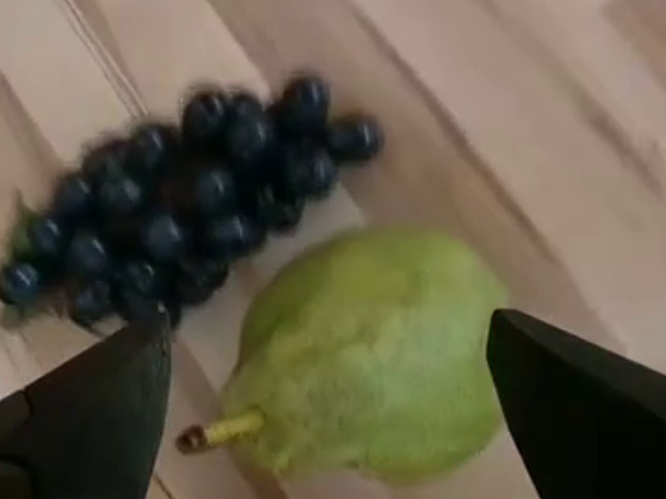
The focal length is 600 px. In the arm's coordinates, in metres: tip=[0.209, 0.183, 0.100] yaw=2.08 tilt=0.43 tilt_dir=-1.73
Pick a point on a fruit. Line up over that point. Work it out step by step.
Fruit: pixel (354, 138)
Where the gripper would land: (391, 281)
Gap right in the image ≈ -0.017 m
Gap up in the image ≈ 0.039 m
Image right, in the arm's axes = (cos(yaw), sin(yaw)) = (cos(2.08), sin(2.08)) = (-0.487, 0.873)
Image up, in the arm's axes = (-sin(yaw), cos(yaw)) = (-0.873, -0.487)
Move = gap right * image right + gap up * image up = -0.017 * (-0.487, 0.873) + 0.039 * (-0.873, -0.487) = (-0.026, -0.034) m
Goal = tip + move = (0.209, 0.183) + (-0.026, -0.034) = (0.183, 0.149) m
Length of the move = sqrt((-0.026)^2 + (-0.034)^2) = 0.043 m
Lined up to begin with (within 0.02 m)? 0.043 >= 0.02, so no
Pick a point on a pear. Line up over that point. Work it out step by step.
Pear: pixel (358, 390)
Where the gripper would land: (391, 281)
Gap right in the image ≈ -0.004 m
Gap up in the image ≈ -0.023 m
Image right, in the arm's axes = (cos(yaw), sin(yaw)) = (cos(2.08), sin(2.08)) = (-0.487, 0.873)
Image up, in the arm's axes = (-sin(yaw), cos(yaw)) = (-0.873, -0.487)
Move = gap right * image right + gap up * image up = -0.004 * (-0.487, 0.873) + (-0.023) * (-0.873, -0.487) = (0.022, 0.008) m
Goal = tip + move = (0.209, 0.183) + (0.022, 0.008) = (0.231, 0.191) m
Length of the move = sqrt(0.022^2 + 0.008^2) = 0.023 m
Lined up to begin with (within 0.02 m)? 0.023 >= 0.02, so no
